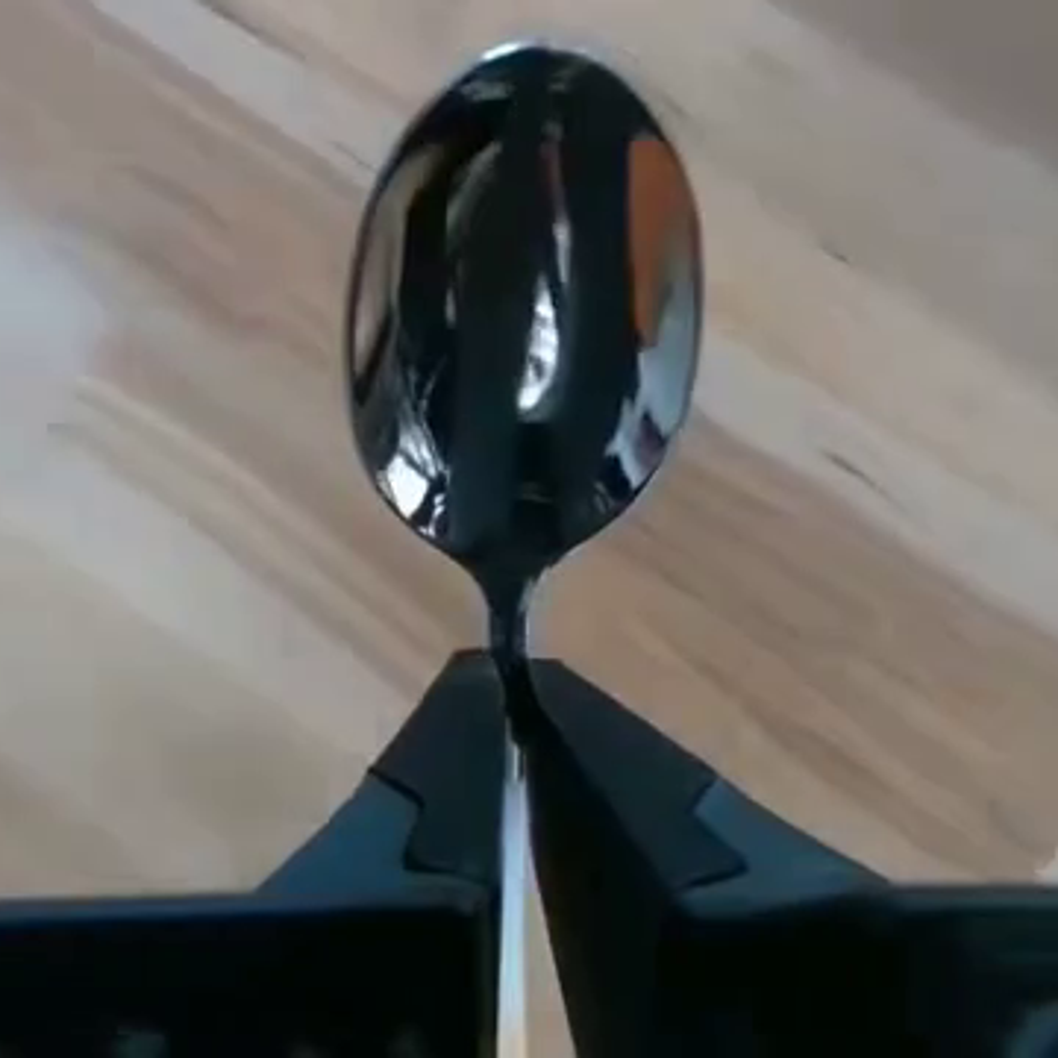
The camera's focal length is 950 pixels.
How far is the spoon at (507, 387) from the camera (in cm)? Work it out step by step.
Real span ≈ 3.7 cm
Endpoints: (347, 374), (687, 402)
Span in the image = √((687 − 347)² + (402 − 374)²) = 341 px
Depth = focal length × real span / span in the image = 950 × 3.7 / 341 = 10.3 cm
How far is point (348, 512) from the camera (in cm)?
15.1
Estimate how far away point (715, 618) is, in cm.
14.6
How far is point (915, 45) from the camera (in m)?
0.142
